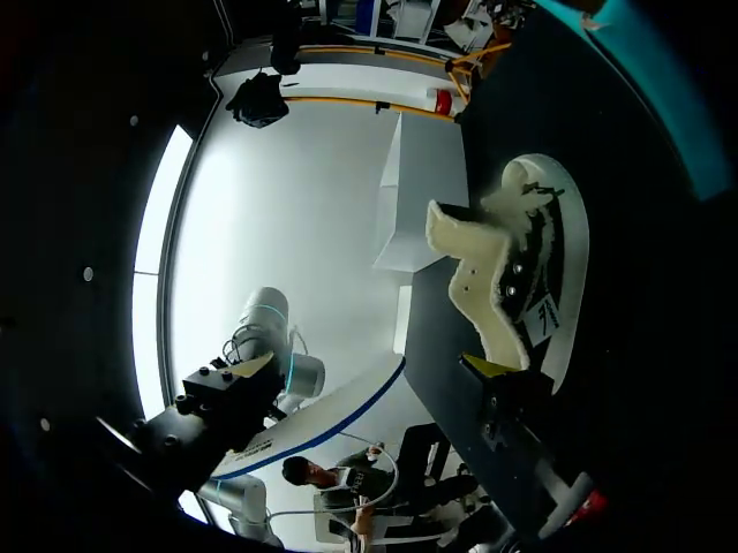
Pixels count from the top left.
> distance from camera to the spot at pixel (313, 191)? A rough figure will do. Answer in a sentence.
The spot at pixel (313, 191) sits about 1679 mm away.
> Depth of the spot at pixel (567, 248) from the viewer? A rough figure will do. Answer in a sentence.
The depth is 152 mm.
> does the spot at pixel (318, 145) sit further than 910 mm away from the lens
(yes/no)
Yes.
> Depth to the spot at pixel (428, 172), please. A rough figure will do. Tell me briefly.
Maybe 423 mm.
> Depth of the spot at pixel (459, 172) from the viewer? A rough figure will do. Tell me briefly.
About 432 mm from the camera.
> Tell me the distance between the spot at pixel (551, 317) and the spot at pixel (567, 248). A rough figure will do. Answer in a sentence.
They're about 60 mm apart.
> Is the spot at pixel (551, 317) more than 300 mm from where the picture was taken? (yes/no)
No.
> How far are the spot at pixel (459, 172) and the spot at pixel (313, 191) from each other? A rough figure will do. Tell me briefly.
Straight line: 1440 mm.
